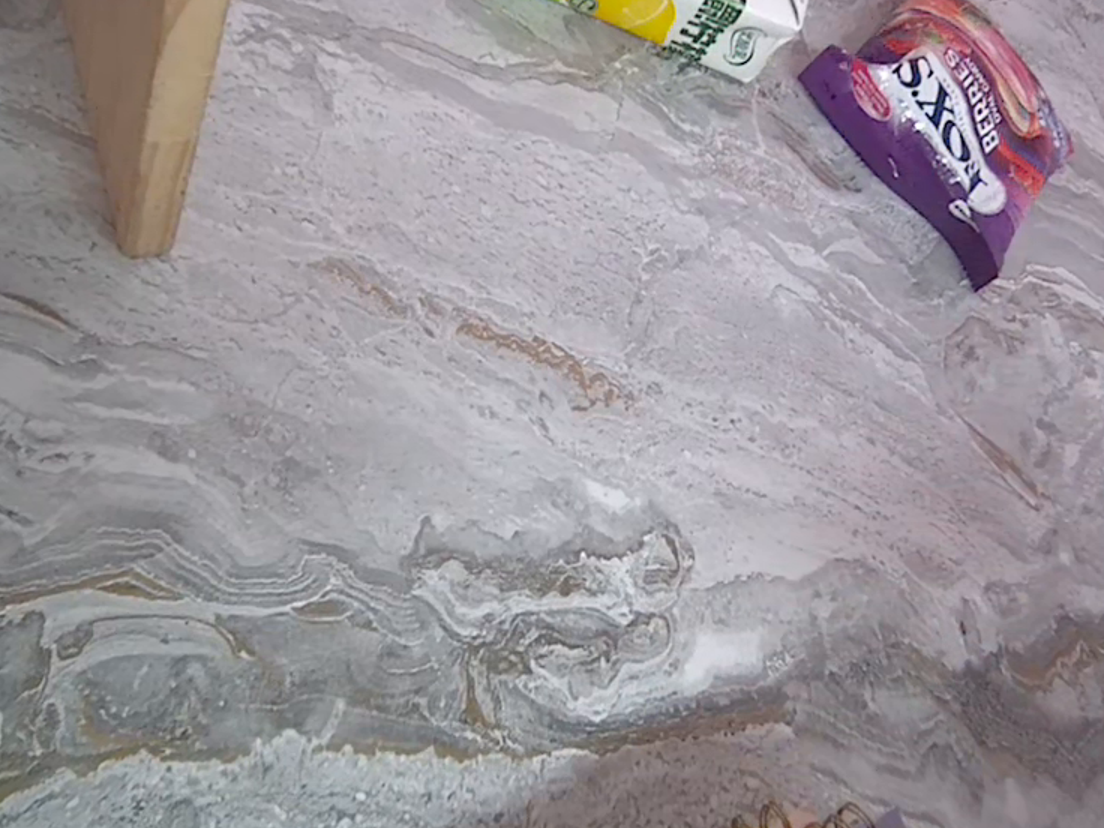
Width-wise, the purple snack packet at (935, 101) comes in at 11.1 cm.
